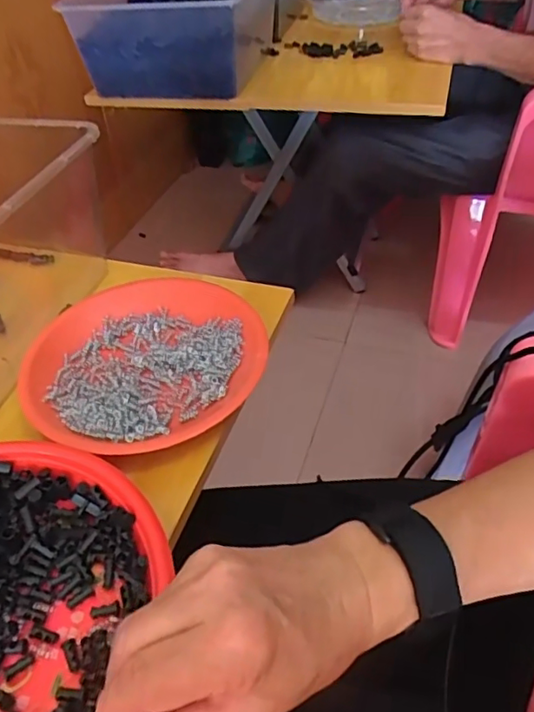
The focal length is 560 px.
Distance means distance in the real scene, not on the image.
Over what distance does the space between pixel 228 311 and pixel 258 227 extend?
1.072 meters

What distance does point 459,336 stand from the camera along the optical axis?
115.7 centimetres

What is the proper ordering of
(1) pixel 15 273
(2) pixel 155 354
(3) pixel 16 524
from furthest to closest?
1. (1) pixel 15 273
2. (2) pixel 155 354
3. (3) pixel 16 524

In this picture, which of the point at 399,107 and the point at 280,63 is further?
the point at 280,63

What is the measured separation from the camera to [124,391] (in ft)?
1.435

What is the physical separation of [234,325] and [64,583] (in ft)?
0.780

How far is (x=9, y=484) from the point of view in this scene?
375 millimetres

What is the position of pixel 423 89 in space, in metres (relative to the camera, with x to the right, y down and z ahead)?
(0.280, -0.479, 1.023)

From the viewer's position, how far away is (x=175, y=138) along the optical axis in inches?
66.56

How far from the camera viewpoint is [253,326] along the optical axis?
0.466 metres

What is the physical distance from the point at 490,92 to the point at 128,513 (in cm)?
103.9

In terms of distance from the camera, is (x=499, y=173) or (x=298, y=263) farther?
(x=298, y=263)

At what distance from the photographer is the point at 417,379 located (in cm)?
115.1

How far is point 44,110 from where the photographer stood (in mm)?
1129

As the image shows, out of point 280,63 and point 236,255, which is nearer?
point 280,63

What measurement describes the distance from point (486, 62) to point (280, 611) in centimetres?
95.4

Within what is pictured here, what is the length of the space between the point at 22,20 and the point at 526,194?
3.169ft

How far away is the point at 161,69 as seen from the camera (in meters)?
0.862

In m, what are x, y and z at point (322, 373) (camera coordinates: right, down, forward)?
(0.116, 0.038, 1.196)

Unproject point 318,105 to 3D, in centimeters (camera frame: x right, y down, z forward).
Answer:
(7.8, -38.2, 86.1)

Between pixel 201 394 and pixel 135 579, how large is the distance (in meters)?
0.150

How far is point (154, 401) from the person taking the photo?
440 mm

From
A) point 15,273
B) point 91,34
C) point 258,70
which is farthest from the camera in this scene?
point 258,70
